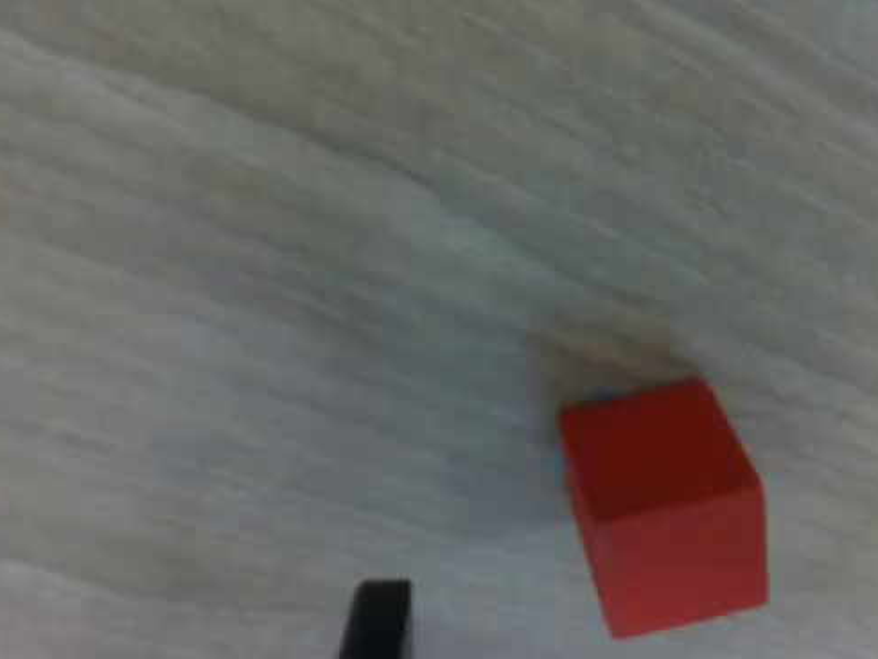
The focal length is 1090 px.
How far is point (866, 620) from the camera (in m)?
0.217
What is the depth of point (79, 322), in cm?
15.5
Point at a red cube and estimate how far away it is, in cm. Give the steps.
Position in the image: (667, 496)
Edge pixels: (644, 392), (694, 622)
Span in pixels = sqrt((694 - 644)^2 + (622 - 392)^2) = 235 px
Physical span ≈ 3.5 cm
Distance from the camera = focal length * physical span / span in pixels = 1090 * 3.5 / 235 = 16.2 cm
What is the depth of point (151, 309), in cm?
15.6
